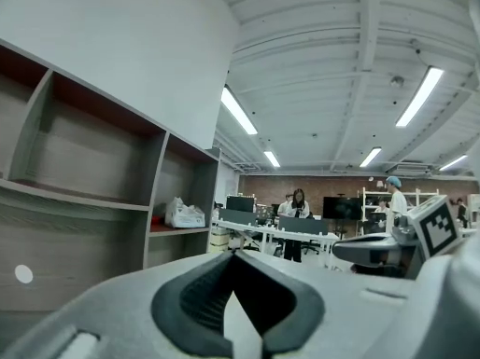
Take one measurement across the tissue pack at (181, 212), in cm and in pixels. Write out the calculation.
Physical size ≈ 13.7 cm
Endpoints: (165, 212), (204, 212)
Size in the image = 204 - 165 = 39 px
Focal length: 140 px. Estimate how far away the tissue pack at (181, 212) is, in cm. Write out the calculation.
Depth = focal length × physical size / size in the image = 140 × 13.7 / 39 = 49.2 cm
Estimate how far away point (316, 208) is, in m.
4.48
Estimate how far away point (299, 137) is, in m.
3.12
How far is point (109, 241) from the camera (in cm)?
30.7
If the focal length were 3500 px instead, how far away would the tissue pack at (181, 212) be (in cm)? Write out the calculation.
Depth = focal length × physical size / size in the image = 3500 × 13.7 / 39 = 1229.5 cm
